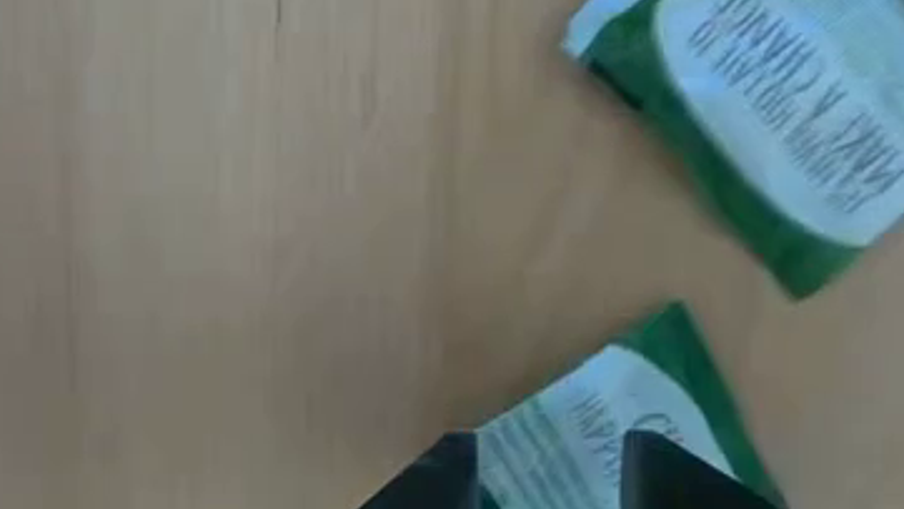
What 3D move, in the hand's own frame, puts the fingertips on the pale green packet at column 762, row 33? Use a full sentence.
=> The fingertips will meet the pale green packet at column 762, row 33 after a gripper-frame move of 0.031 m right, 0.056 m up and 0.018 m forward.
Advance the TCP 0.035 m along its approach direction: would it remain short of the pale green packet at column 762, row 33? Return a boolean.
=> false
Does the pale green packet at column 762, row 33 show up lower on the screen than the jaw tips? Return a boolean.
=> False.
